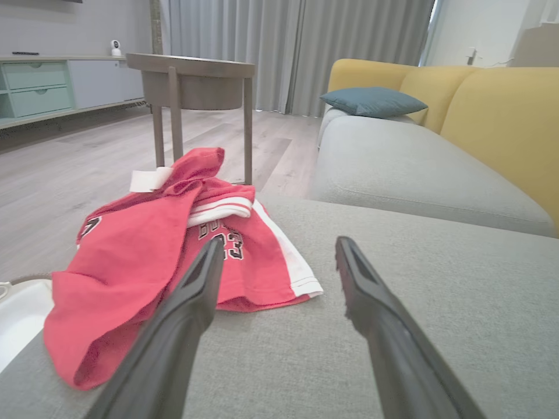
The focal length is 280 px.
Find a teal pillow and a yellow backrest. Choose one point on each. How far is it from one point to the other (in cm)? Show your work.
Teal pillow: at (377, 102), depth ≈ 162.5 cm
Yellow backrest: at (550, 124), depth ≈ 75.9 cm
Offset across the image ≈ 45.5 cm
Depth offset = 162.5 - 75.9 = 86.6 cm
Straight-line distance = √(offset across the image² + depth offset²) = √(45.5² + 86.6²) = 97.8 cm
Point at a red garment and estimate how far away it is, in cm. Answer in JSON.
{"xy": [144, 234], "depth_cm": 27.9}
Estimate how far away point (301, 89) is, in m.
3.59
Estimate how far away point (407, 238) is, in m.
0.40
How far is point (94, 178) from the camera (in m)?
1.39
